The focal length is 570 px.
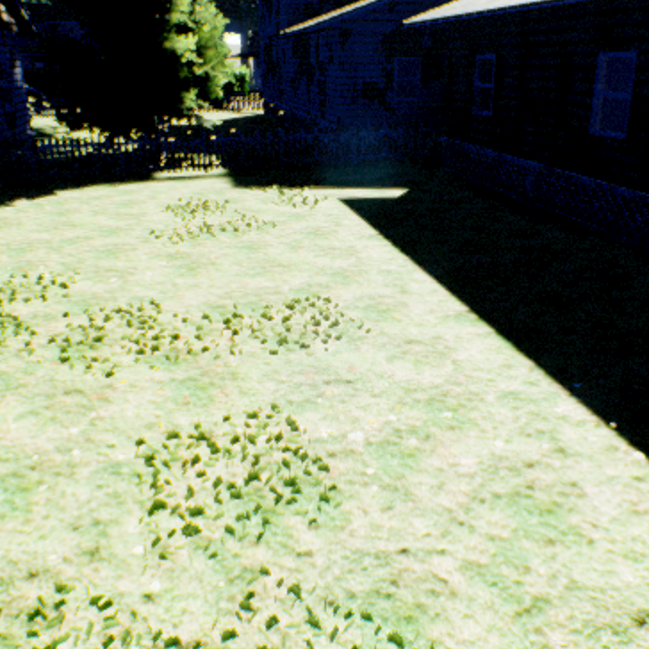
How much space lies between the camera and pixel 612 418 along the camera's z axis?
580 centimetres

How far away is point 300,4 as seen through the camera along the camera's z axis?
2671 cm

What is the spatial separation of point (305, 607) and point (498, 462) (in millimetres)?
2163

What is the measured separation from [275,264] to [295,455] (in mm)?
5247

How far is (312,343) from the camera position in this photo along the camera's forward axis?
7.38m

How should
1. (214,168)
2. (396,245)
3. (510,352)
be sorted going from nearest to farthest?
(510,352) < (396,245) < (214,168)

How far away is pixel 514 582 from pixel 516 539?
389 millimetres

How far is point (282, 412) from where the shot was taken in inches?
239

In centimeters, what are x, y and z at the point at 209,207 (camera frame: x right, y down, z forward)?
(-277, -289, 1373)

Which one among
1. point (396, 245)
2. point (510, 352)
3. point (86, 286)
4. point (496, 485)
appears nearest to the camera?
point (496, 485)

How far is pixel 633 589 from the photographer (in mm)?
4083

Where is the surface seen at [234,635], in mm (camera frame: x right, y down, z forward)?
(-550, 1915, 3918)

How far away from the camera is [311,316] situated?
8074 mm

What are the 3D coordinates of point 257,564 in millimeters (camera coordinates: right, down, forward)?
(-466, 1687, 4413)

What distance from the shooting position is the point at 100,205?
1442 cm

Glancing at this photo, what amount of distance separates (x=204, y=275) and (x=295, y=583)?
21.1 feet

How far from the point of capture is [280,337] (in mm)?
7501

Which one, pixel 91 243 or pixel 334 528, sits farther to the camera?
pixel 91 243

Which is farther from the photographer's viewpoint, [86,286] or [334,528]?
[86,286]

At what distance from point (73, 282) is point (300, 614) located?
726 cm

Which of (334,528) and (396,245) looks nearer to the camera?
(334,528)

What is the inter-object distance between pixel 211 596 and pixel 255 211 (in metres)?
10.5

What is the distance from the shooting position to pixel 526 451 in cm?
539
